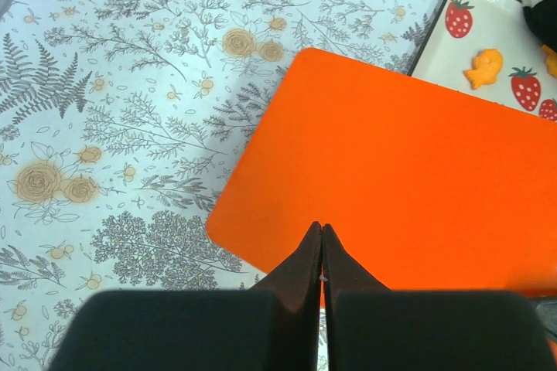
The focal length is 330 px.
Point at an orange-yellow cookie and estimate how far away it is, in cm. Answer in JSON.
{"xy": [486, 62], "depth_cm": 44.6}
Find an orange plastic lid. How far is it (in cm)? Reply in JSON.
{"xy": [473, 196], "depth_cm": 23.6}
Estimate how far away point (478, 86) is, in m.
0.442
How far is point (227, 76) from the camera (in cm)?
39.3
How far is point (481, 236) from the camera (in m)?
0.232
